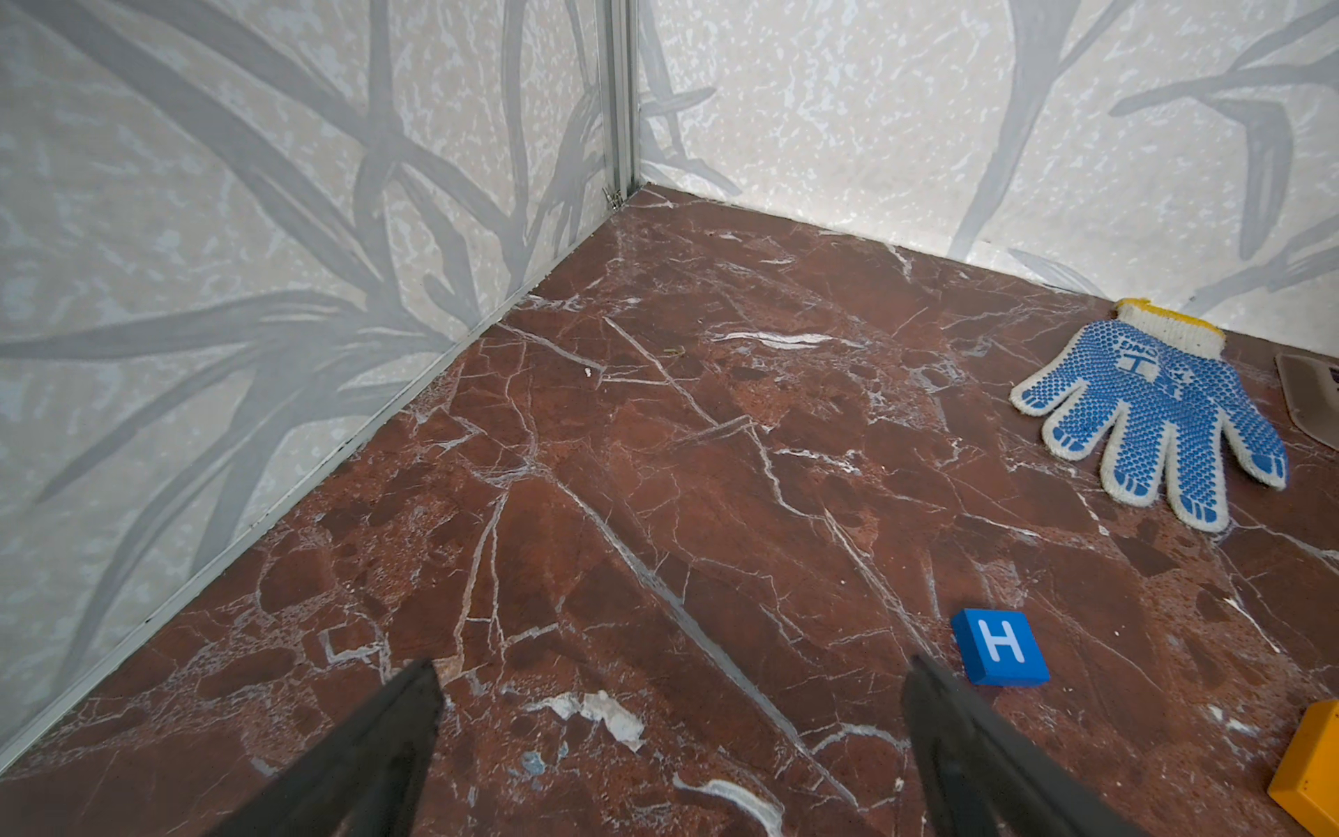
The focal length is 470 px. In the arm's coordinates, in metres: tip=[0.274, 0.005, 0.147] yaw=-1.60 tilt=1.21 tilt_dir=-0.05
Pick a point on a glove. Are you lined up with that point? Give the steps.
Glove: at (1151, 413)
Spot straight below the gripper: (648, 787)
Gap right in the picture ≈ 0.354 m
Gap up in the picture ≈ 0.196 m
Picture right, in the arm's axes = (cos(yaw), sin(yaw)) = (cos(-1.60), sin(-1.60)) = (-0.029, -1.000)
Picture up, in the arm's axes = (-sin(yaw), cos(yaw)) = (1.000, -0.029)
Move = gap right * picture right + gap up * picture up = 0.354 * (-0.029, -1.000) + 0.196 * (1.000, -0.029) = (0.186, -0.360) m
Goal = tip + move = (0.274, 0.005) + (0.186, -0.360) = (0.460, -0.355) m
Length of the move = sqrt(0.186^2 + (-0.360)^2) = 0.405 m
Lined up (within 0.02 m)? 0.405 >= 0.02, so no
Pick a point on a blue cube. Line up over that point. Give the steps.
Blue cube: at (1001, 647)
Spot straight below the gripper: (648, 787)
Gap right in the picture ≈ 0.168 m
Gap up in the picture ≈ 0.047 m
Picture right, in the arm's axes = (cos(yaw), sin(yaw)) = (cos(-1.60), sin(-1.60)) = (-0.029, -1.000)
Picture up, in the arm's axes = (-sin(yaw), cos(yaw)) = (1.000, -0.029)
Move = gap right * picture right + gap up * picture up = 0.168 * (-0.029, -1.000) + 0.047 * (1.000, -0.029) = (0.042, -0.169) m
Goal = tip + move = (0.274, 0.005) + (0.042, -0.169) = (0.316, -0.164) m
Length of the move = sqrt(0.042^2 + (-0.169)^2) = 0.174 m
Lined up to begin with (within 0.02 m)? 0.174 >= 0.02, so no
